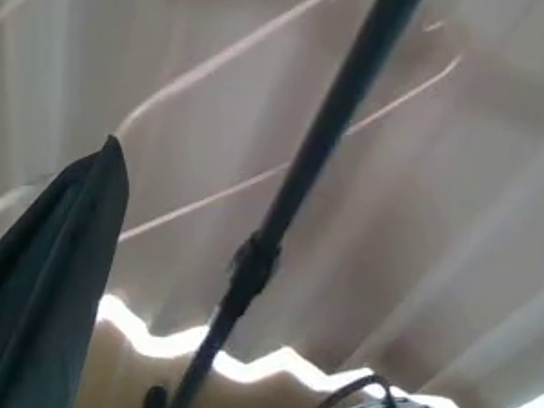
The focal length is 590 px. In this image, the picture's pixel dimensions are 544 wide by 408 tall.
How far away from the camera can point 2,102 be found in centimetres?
78.3

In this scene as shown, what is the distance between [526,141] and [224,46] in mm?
410

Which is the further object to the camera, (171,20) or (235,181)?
(235,181)

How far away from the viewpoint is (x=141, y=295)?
1141 mm

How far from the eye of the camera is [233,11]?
648 mm

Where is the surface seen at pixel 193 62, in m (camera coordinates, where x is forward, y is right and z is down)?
(0.710, -0.091, -0.168)

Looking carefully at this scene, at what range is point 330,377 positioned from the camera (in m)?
1.227

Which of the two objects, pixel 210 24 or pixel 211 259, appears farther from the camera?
pixel 211 259

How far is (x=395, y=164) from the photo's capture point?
80.9cm

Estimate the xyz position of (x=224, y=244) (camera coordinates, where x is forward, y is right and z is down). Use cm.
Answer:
(98.8, -7.5, 6.7)

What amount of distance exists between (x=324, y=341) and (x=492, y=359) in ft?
1.020

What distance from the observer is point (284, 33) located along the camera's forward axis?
2.187ft

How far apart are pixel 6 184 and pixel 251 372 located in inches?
22.04

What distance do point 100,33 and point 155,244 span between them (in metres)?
0.419

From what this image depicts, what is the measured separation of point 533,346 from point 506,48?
581 millimetres

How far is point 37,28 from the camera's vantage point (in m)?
0.682

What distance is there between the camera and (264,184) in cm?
87.1

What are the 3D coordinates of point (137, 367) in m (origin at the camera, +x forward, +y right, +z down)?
(1.119, -0.246, 0.301)

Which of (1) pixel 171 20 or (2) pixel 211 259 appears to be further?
(2) pixel 211 259

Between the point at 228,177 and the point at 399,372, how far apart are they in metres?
0.574

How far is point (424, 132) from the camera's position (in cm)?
77.5
